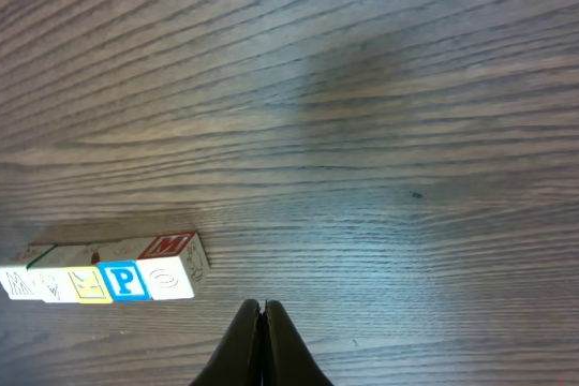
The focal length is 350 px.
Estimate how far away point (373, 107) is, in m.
0.173
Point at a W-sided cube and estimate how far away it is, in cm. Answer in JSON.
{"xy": [19, 285], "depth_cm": 24.5}
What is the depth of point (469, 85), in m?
0.160
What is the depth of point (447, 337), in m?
0.218
